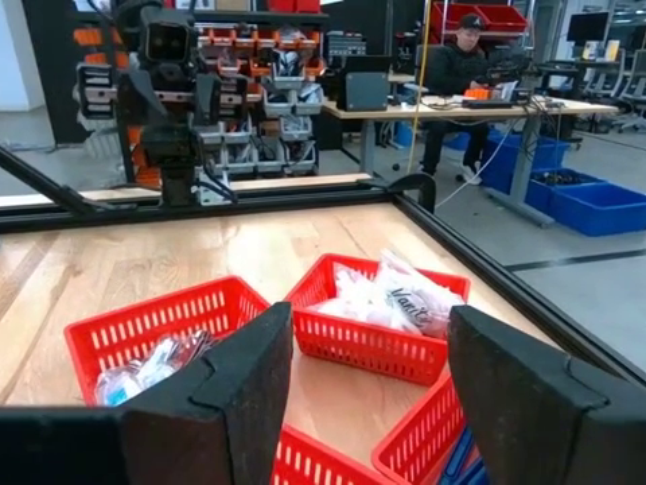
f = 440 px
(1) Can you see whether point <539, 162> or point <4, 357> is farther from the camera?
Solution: Point <539, 162>.
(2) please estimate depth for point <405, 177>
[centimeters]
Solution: Approximately 77.2 centimeters.
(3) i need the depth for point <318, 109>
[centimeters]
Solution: Approximately 213.4 centimeters.
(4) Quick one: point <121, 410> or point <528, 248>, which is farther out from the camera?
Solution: Point <528, 248>.
